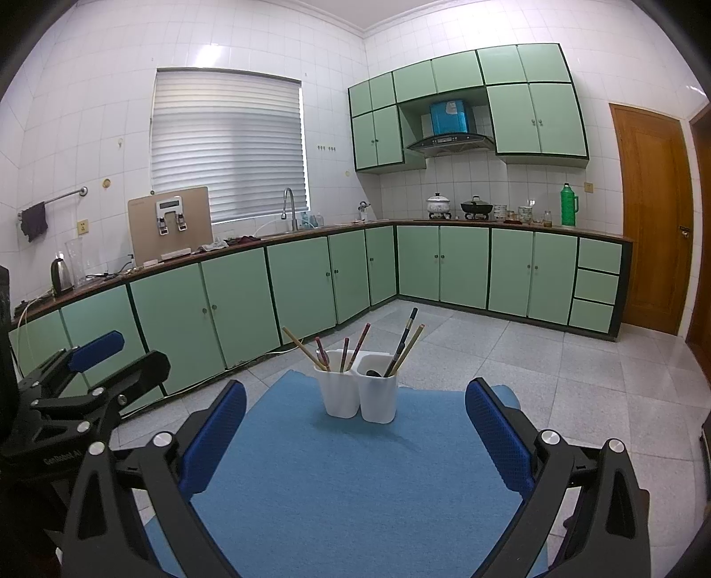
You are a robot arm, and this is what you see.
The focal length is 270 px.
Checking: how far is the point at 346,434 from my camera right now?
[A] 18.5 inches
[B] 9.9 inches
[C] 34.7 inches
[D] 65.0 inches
A
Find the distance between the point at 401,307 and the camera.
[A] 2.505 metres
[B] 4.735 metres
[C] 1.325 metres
A
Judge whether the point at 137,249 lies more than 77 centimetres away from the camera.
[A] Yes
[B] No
A
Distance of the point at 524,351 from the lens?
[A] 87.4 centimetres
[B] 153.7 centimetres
B
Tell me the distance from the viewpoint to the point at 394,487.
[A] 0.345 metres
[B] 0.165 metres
A
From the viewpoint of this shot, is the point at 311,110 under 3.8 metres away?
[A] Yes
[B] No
A
